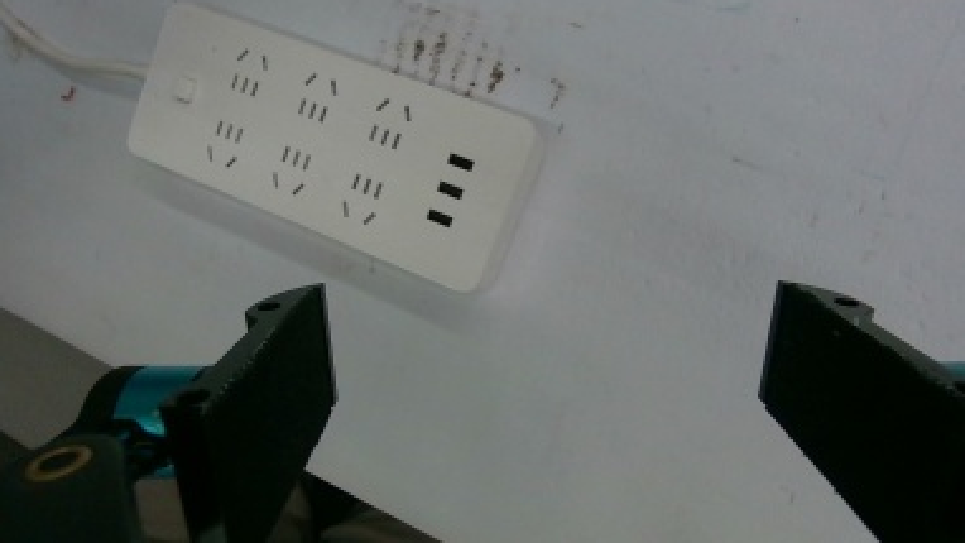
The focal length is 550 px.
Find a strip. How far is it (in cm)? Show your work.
Pixel: (334, 155)
Edges: (298, 223), (363, 61)
Size in the image = √((363 − 298)² + (223 − 61)²) = 175 px
Real size ≈ 8.6 cm
Depth = focal length × real size / size in the image = 550 × 8.6 / 175 = 27.0 cm
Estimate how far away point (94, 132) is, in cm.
33.8
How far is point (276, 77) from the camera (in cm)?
27.8
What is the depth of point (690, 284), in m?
0.26
